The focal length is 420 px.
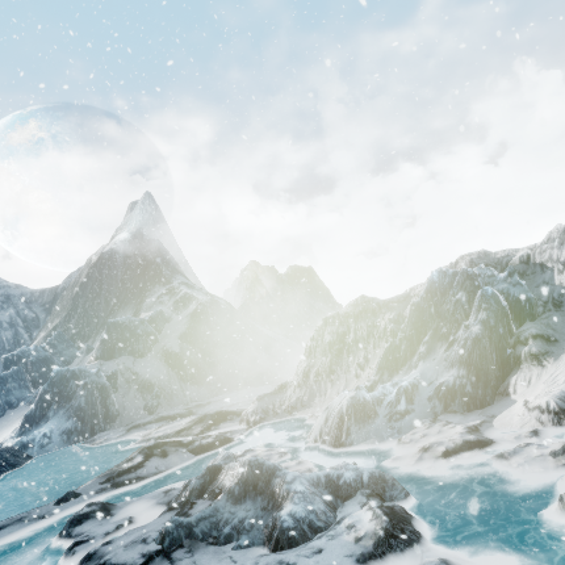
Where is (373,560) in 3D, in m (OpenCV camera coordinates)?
(1.34, 4.07, 6.05)

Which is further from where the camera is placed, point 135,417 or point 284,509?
point 135,417

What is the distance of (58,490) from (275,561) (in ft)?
50.0

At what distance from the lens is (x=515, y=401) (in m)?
11.8

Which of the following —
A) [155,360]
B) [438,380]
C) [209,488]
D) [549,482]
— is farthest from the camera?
[155,360]

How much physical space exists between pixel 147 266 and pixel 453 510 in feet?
196

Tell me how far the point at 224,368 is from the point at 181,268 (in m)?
30.9

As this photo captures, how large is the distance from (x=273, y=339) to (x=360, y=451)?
39341 millimetres

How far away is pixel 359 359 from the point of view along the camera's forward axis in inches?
840

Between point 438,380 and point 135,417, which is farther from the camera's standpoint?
point 135,417

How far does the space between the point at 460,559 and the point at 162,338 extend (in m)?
43.5

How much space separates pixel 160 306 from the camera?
2075 inches

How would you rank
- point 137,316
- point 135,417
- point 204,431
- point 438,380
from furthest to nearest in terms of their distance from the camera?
point 137,316
point 135,417
point 204,431
point 438,380

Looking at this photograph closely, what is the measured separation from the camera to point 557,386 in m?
10.9

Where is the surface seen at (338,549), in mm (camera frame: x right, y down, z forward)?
(881, 4163, 6477)

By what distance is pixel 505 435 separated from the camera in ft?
33.1

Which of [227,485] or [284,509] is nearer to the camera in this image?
[284,509]

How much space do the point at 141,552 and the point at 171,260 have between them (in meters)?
58.4

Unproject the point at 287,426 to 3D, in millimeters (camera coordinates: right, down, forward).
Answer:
(262, 6690, 19470)

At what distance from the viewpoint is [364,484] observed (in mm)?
8126

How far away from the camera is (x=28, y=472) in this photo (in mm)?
25497

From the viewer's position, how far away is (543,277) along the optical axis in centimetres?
1655

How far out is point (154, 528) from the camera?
8.88m
